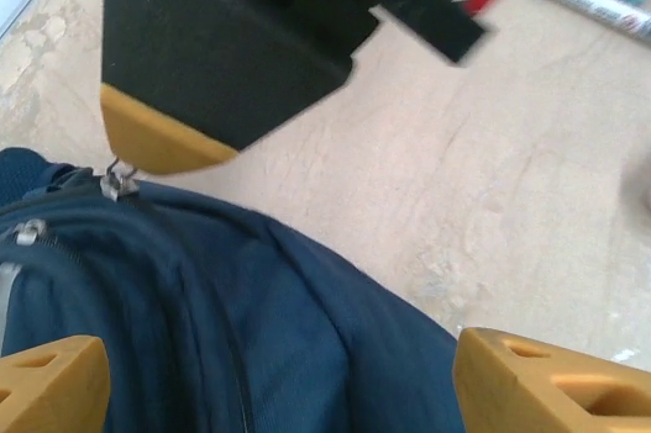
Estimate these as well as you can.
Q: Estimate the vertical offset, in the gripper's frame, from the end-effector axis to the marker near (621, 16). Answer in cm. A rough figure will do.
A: 3 cm up
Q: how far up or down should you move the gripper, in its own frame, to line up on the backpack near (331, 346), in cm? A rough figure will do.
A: 8 cm down
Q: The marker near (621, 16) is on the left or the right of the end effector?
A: Right
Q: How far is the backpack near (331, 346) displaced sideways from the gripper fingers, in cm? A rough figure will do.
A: 2 cm right
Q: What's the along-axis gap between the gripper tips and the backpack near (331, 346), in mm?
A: Roughly 79 mm
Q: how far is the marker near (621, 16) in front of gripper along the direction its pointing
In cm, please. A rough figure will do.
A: Roughly 25 cm
